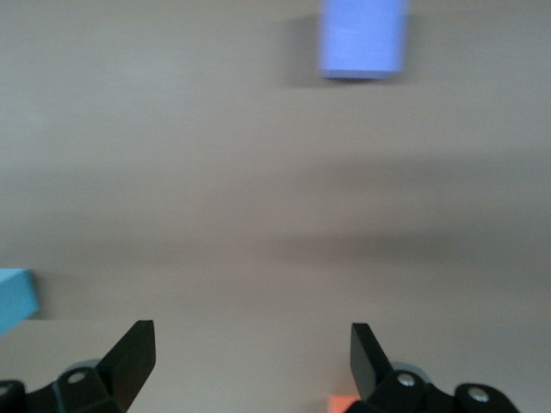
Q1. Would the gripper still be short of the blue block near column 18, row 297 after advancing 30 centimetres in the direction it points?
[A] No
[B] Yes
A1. A

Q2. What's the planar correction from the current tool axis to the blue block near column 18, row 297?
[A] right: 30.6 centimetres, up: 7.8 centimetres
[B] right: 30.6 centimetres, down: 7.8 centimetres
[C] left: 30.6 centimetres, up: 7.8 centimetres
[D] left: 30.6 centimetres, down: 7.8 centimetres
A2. D

